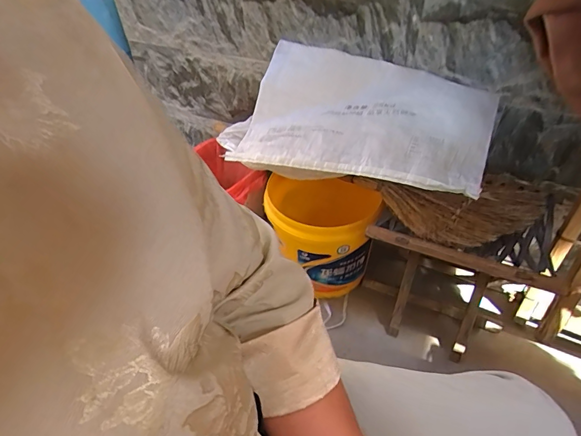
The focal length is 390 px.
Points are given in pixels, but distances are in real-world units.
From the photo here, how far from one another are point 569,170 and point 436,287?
1.287ft

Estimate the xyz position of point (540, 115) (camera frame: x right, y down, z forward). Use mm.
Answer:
(507, -207, 787)

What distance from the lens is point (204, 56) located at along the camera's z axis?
1.04 metres

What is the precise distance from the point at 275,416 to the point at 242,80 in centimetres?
91.6

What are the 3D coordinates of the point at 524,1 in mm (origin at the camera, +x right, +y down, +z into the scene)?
(409, -379, 679)

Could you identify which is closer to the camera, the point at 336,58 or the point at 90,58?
the point at 90,58

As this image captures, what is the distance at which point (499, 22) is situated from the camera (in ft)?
2.37

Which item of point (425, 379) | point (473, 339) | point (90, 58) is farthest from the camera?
point (473, 339)

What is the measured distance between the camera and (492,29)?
73.0 cm

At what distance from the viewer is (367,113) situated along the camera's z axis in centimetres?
77.8

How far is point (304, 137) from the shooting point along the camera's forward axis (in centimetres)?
75.6

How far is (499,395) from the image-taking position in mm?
341

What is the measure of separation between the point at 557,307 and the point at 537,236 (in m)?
0.13

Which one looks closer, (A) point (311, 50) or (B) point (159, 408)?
(B) point (159, 408)

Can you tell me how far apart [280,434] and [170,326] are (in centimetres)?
18.3

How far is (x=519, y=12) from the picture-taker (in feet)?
2.32

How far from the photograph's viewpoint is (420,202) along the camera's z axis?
0.72 m

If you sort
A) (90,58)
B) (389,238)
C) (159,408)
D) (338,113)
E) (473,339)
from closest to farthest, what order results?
(159,408), (90,58), (389,238), (338,113), (473,339)

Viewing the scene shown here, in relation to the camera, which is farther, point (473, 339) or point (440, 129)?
point (473, 339)

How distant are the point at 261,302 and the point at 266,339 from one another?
0.095 ft

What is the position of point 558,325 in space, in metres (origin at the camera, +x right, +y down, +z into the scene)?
(0.483, 0.194, 0.699)

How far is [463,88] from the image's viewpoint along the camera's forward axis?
76.6 centimetres

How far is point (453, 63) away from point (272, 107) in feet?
1.27
